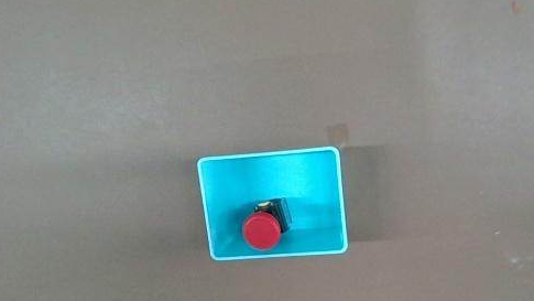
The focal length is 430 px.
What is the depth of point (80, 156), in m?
0.52
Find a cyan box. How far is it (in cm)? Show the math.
Location: (209, 213)
Edge pixels: (203, 211), (342, 199)
Apparent size = √((342 - 203)² + (211 - 199)²) = 140 px
Real size ≈ 15.8 cm
Depth = focal length × real size / apparent size = 430 × 15.8 / 140 = 48.5 cm
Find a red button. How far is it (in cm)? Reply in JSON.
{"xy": [262, 230], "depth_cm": 43.2}
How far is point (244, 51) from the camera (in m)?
0.48
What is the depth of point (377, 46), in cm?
46.7
